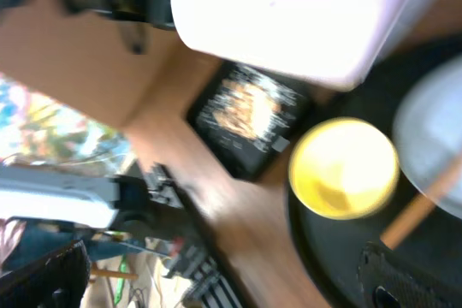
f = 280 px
(1) gap between jaw tips and the shallow black tray seen at x=448, y=247 in m? Digits only.
Solution: 0.292
